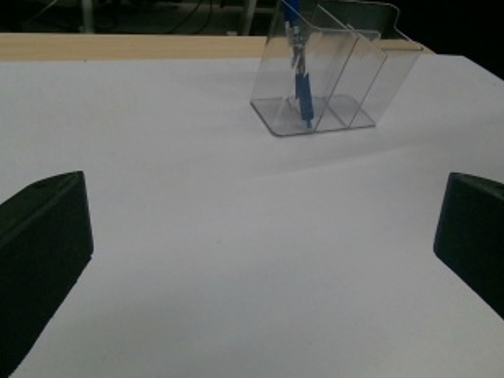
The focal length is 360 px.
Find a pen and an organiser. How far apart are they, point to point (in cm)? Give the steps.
Pen: pixel (291, 7), depth ≈ 28.0 cm
Organiser: pixel (361, 55), depth ≈ 28.8 cm
Difference across the image ≈ 6.8 cm
Depth difference = 28.8 − 28.0 = 0.8 cm
Distance = √(difference across the image² + depth difference²) = √(6.8² + 0.8²) = 6.8 cm
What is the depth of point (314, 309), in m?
0.21
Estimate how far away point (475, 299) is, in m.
0.24
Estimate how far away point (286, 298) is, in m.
0.21
